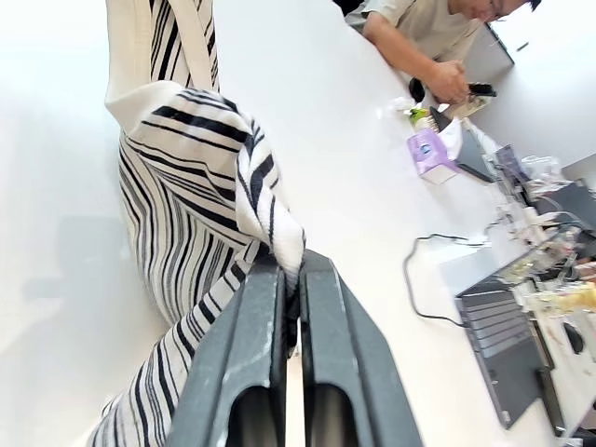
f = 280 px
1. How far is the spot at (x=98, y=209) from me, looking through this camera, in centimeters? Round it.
The camera is 26 cm from the spot at (x=98, y=209).
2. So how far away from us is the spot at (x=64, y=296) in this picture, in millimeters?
The depth is 225 mm.
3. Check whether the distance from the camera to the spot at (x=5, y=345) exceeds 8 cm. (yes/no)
yes
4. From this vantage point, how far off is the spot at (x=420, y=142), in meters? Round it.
The camera is 0.75 m from the spot at (x=420, y=142).
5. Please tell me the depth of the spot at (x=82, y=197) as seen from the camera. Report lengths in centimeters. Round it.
It's roughly 26 cm from the lens.
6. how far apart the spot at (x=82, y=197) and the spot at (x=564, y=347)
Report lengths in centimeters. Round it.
Somewhere around 125 cm.
